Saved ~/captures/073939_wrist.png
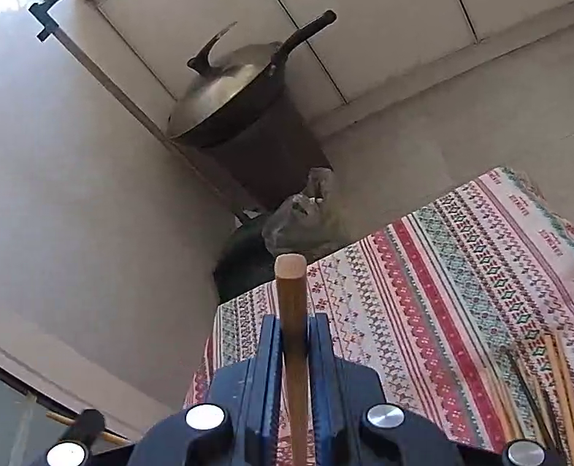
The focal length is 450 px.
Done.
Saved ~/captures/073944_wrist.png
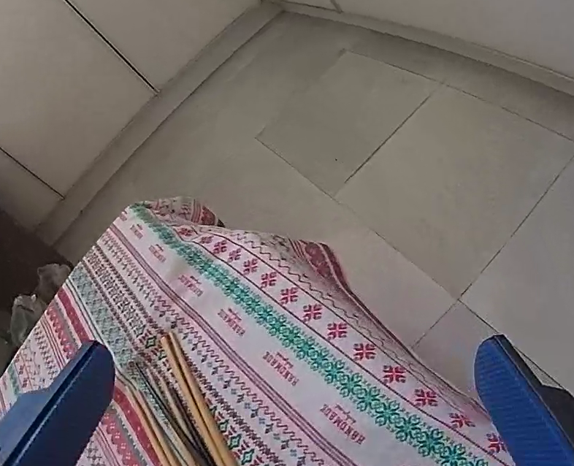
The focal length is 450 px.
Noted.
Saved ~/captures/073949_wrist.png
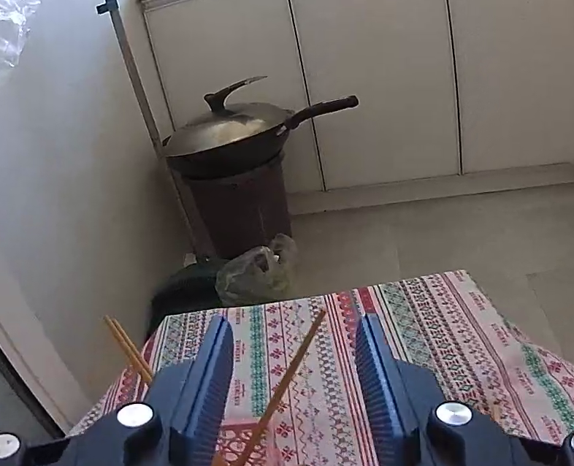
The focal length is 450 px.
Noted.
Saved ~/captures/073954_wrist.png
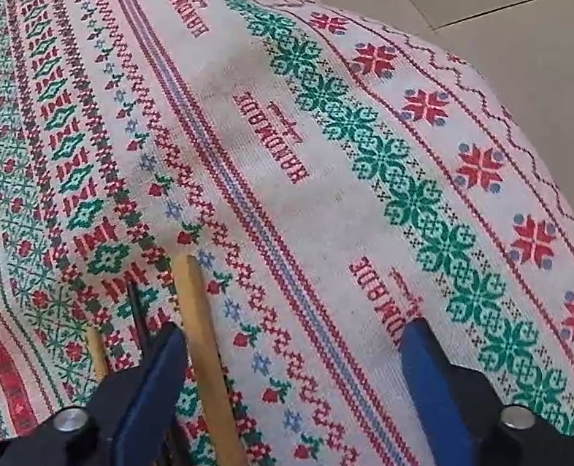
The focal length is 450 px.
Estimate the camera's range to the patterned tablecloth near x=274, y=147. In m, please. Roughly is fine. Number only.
0.14
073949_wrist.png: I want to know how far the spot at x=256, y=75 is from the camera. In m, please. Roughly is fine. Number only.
1.13
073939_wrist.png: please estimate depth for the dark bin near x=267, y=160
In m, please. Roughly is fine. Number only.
0.99
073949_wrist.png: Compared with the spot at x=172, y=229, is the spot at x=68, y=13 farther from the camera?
No.
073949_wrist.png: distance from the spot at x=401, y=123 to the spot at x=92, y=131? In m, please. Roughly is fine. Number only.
0.78
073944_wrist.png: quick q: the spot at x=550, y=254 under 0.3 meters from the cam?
No.
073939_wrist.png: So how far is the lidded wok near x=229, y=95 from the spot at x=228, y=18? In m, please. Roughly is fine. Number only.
0.31
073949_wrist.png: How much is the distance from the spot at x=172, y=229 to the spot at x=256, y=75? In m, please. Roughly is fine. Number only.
0.47
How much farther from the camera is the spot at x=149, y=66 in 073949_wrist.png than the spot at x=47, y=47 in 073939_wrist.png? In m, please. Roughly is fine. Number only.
0.33
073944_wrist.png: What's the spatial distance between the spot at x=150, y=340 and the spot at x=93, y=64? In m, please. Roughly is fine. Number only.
0.90
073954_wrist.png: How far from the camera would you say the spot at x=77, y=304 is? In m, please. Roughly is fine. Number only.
0.14
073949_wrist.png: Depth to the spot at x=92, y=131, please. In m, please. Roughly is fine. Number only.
0.84
